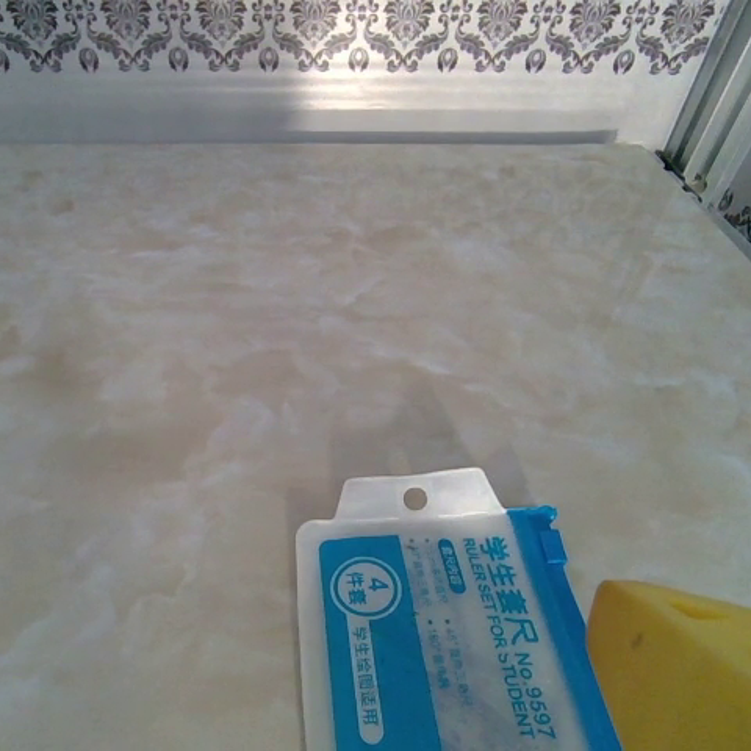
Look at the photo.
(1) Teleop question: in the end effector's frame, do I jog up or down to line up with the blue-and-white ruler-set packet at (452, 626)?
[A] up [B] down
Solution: B
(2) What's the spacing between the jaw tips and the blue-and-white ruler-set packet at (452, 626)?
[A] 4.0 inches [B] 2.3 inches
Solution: A
